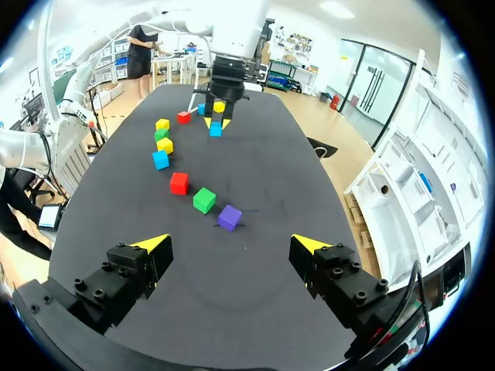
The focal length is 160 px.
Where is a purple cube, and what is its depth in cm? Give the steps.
Location: (228, 217)
Edge pixels: (223, 227), (235, 208)
Size in pixels = √((235 − 223)² + (227 − 208)²) = 22 px
Actual size ≈ 3.9 cm
Depth = focal length × actual size / size in pixels = 160 × 3.9 / 22 = 28.4 cm
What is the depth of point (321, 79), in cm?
352.4
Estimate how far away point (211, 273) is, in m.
0.223
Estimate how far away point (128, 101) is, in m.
2.240
